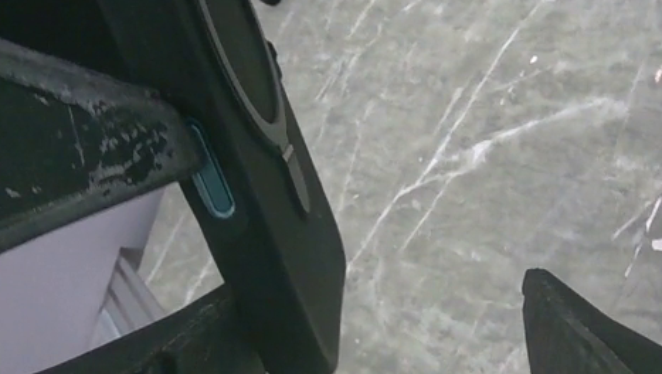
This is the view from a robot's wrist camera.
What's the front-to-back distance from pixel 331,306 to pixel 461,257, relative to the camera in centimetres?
21.2 cm
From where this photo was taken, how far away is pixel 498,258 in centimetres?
32.7 cm
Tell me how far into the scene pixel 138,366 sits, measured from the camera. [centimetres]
8.9 cm
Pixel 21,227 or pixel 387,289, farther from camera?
Pixel 387,289
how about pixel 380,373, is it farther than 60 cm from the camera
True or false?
False
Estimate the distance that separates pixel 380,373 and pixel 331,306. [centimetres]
26.5 cm
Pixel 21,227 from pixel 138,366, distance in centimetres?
3.7 cm
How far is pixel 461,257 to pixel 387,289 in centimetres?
6.3 cm
